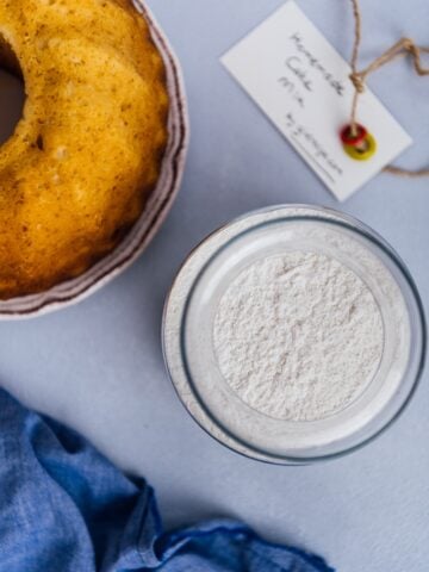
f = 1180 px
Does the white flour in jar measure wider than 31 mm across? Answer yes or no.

Yes.

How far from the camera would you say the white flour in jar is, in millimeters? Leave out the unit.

502

